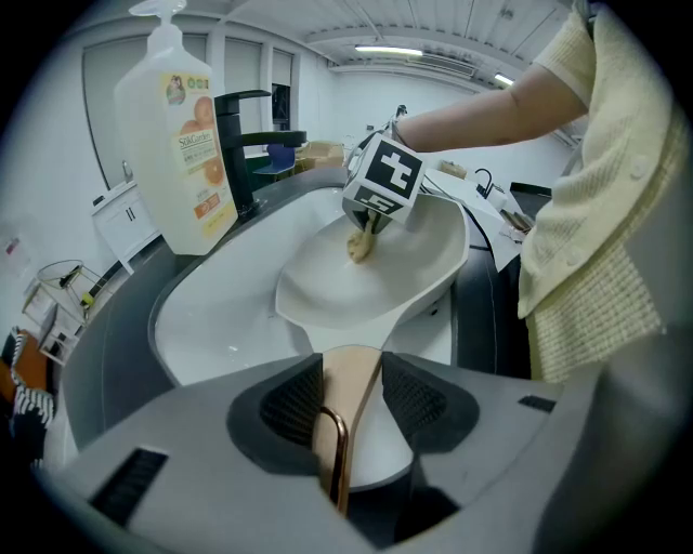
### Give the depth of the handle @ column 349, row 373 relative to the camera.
Approximately 97mm.

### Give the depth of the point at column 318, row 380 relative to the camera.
Approximately 92mm.

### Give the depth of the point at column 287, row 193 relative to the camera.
Approximately 314mm.

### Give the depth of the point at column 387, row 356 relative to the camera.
Approximately 91mm.

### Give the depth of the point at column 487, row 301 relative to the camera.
Approximately 165mm.

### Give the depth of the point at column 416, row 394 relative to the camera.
Approximately 60mm.

